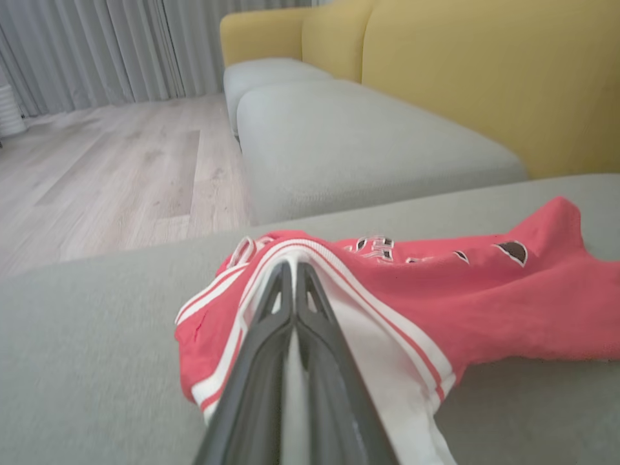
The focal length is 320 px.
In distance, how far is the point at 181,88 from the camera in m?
3.285

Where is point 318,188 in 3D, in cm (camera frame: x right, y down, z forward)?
(1.6, -8.3, 60.0)

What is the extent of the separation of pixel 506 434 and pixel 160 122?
2.798 m

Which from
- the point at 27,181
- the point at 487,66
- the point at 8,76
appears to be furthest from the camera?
the point at 8,76

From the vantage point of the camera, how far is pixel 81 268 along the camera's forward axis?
1.222 feet

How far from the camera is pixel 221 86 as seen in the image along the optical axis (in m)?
3.346

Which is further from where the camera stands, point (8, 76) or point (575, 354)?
point (8, 76)

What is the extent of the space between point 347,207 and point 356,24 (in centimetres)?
134.2

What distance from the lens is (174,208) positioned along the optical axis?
126.9cm

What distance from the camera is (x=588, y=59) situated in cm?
59.9

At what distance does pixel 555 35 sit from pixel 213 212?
3.597 ft

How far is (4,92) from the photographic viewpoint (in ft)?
7.574

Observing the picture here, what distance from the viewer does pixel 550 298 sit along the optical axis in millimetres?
247

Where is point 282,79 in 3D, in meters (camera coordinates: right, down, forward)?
(-0.140, -0.775, 1.609)

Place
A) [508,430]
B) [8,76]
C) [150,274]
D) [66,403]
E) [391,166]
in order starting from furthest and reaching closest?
[8,76]
[391,166]
[150,274]
[66,403]
[508,430]

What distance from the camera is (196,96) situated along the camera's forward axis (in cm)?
331.6

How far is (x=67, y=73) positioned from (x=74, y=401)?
3.910 m

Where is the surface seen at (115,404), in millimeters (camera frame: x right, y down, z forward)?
(-146, 130, 219)

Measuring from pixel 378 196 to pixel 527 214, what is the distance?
0.246 metres

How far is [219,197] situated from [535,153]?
107.8 centimetres

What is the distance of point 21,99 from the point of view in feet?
9.663

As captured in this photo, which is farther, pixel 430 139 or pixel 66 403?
pixel 430 139
